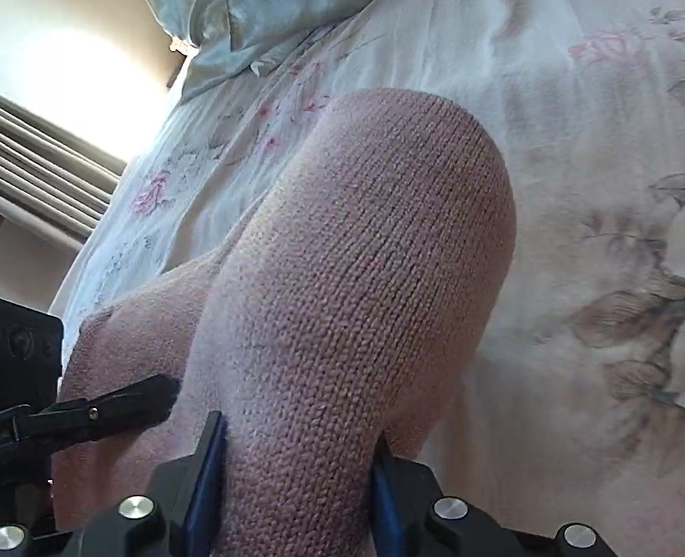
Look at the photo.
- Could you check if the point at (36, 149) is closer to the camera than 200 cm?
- Yes.
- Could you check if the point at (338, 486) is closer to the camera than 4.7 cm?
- No.
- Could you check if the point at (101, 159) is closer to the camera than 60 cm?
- No.
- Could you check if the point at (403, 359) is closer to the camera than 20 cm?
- Yes.
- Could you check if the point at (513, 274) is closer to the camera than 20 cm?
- No.
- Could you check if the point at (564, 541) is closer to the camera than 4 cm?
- No.
